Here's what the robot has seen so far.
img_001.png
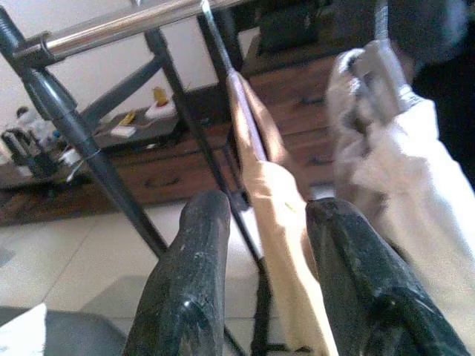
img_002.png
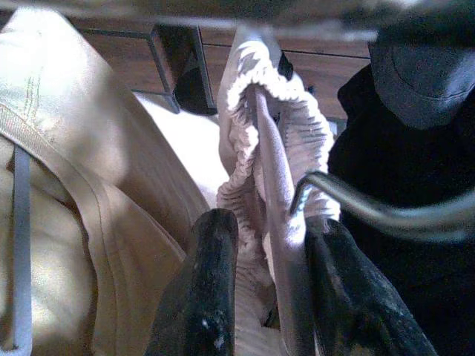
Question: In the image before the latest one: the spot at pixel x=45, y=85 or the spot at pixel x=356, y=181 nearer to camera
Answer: Between the spot at pixel x=45, y=85 and the spot at pixel x=356, y=181, the one closer to the camera is the spot at pixel x=356, y=181.

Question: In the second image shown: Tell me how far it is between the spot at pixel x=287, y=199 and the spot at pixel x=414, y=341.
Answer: The estimated distance from the spot at pixel x=414, y=341 to the spot at pixel x=287, y=199 is 1.7 inches.

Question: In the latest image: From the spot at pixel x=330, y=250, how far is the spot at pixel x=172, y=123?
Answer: The vector from the spot at pixel x=330, y=250 to the spot at pixel x=172, y=123 has a length of 37.3 inches.

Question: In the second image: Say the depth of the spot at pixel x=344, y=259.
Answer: Measured from the camera, the spot at pixel x=344, y=259 is 2.8 inches away.

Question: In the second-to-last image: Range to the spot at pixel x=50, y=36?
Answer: From the look of it, the spot at pixel x=50, y=36 is 10.6 inches from the camera.

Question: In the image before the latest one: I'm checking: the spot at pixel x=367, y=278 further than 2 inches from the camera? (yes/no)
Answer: Yes

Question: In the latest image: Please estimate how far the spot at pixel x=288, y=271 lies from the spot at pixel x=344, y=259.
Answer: The 3D distance between the spot at pixel x=288, y=271 and the spot at pixel x=344, y=259 comes to 0.7 inches.

